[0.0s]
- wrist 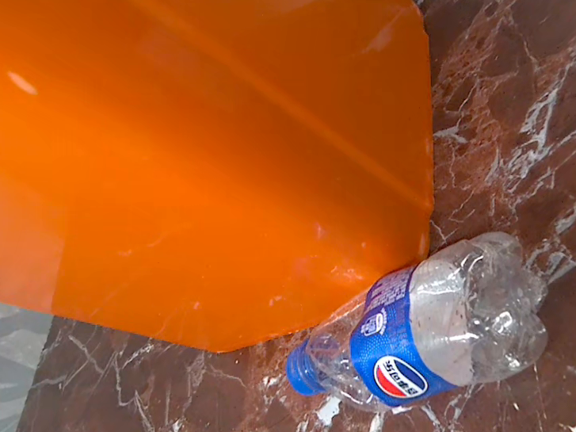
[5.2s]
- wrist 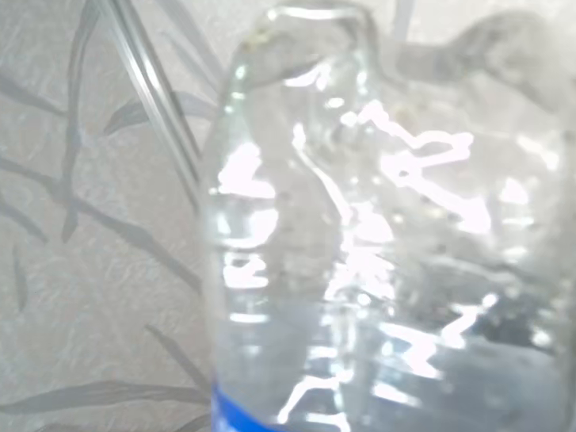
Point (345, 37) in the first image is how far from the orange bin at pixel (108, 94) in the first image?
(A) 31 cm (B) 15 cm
(B)

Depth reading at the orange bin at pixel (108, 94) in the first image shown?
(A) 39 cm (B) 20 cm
(B)

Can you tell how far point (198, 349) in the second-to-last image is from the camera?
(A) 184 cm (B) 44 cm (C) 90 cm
(B)

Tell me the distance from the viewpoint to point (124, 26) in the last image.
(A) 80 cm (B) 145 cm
(A)

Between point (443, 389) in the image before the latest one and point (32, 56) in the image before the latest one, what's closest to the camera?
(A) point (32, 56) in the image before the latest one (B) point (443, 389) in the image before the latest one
(A)

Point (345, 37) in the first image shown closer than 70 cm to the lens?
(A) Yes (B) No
(A)

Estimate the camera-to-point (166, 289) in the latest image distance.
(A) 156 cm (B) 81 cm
(B)

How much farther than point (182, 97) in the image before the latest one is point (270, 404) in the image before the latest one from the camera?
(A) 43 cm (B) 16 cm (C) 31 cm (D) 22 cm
(B)

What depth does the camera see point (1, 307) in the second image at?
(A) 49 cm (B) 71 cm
(B)

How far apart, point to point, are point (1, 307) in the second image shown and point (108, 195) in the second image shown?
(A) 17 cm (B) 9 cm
(A)

